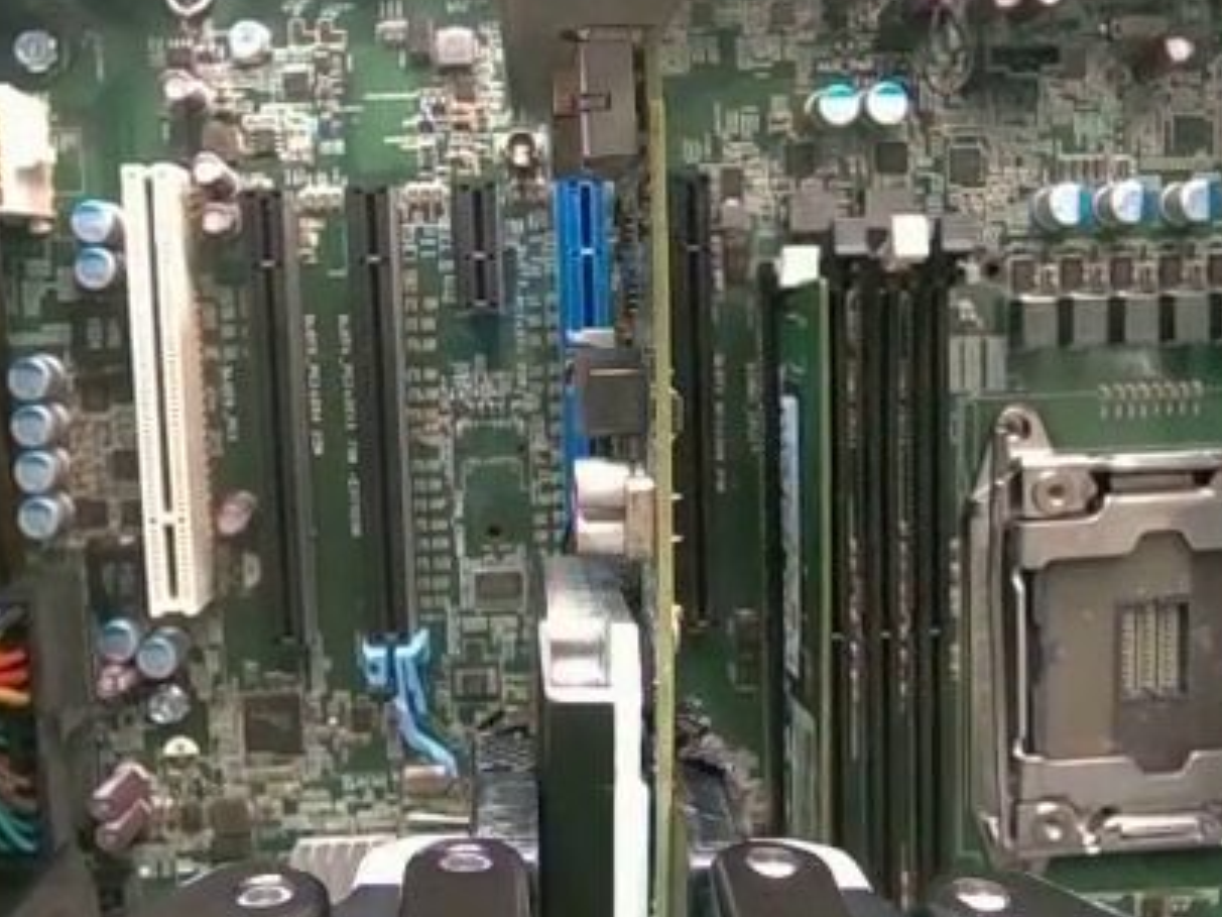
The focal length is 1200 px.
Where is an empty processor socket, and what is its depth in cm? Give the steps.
Position in the image: (1150, 627)
Edges: (1144, 452), (1144, 851)
Apparent span = 851 − 452 = 399 px
Physical span ≈ 8.4 cm
Distance from the camera = focal length × physical span / apparent span = 1200 × 8.4 / 399 = 25.3 cm
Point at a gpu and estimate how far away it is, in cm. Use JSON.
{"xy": [597, 703], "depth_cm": 12.1}
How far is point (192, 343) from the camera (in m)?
0.231
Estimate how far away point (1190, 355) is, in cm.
24.2
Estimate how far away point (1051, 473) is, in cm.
23.7
